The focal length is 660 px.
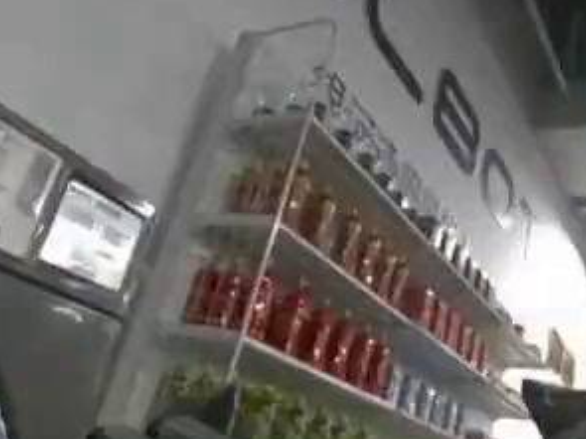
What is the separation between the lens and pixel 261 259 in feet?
5.700

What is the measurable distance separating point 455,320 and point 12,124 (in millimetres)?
2564

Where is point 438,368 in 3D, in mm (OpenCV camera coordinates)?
(656, 671, 2897)

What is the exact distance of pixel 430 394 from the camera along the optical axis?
308.7 centimetres

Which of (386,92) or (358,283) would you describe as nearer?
(358,283)

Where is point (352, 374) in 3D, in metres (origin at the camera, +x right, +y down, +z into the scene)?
(0.210, 0.536, 2.251)

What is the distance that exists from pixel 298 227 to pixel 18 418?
1412 millimetres

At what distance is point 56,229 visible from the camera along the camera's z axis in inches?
26.25

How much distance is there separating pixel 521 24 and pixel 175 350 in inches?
150.40

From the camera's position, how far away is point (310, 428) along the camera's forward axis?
6.783ft

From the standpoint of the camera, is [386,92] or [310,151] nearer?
[310,151]

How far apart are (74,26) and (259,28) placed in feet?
2.460

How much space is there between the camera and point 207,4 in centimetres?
209.2

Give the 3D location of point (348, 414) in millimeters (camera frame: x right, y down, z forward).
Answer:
(202, 693, 2314)

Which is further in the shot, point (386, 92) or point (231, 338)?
point (386, 92)

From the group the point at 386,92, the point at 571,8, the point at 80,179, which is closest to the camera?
the point at 80,179

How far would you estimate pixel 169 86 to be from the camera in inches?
78.14

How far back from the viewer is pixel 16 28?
1593 millimetres

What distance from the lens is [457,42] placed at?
371.9cm

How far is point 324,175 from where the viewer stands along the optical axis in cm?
211.4

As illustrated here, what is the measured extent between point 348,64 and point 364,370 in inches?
49.80

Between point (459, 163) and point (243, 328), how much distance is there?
2.430 metres

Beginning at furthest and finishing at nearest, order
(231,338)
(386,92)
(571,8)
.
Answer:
(571,8)
(386,92)
(231,338)
